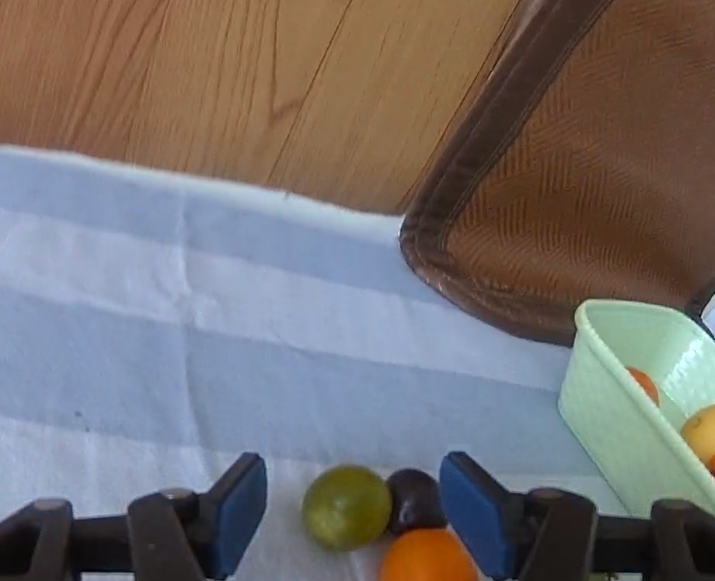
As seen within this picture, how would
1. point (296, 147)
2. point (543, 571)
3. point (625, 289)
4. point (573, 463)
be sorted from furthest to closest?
point (625, 289), point (296, 147), point (573, 463), point (543, 571)

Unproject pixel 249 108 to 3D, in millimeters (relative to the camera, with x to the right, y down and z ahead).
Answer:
(-61, -104, 315)

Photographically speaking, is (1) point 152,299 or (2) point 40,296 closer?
(2) point 40,296

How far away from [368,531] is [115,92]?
0.258 m

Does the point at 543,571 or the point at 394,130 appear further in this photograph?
the point at 394,130

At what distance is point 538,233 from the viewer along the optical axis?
408 millimetres

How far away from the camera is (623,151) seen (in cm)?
37.7

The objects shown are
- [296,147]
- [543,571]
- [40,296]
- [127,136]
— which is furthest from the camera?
[296,147]

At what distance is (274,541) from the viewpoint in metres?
0.168

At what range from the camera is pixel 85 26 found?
25.5cm

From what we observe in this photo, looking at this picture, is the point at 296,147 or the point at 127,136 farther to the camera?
the point at 296,147

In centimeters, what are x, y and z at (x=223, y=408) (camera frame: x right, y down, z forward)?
(-4.9, 4.2, 20.4)

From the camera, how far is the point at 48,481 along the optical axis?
14.8 cm

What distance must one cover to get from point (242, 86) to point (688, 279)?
0.449 meters

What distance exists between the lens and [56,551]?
7.4 centimetres

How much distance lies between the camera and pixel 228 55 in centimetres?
29.0

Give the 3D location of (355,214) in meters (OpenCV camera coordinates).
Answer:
(-0.001, -0.050, 0.383)

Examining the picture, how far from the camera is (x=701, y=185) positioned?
0.420 meters

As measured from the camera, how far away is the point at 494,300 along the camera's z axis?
363mm

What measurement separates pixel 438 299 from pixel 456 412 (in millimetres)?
99

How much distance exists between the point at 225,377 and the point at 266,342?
0.032 metres

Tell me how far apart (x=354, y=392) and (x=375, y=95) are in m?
0.179

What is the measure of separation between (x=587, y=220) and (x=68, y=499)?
1.287ft
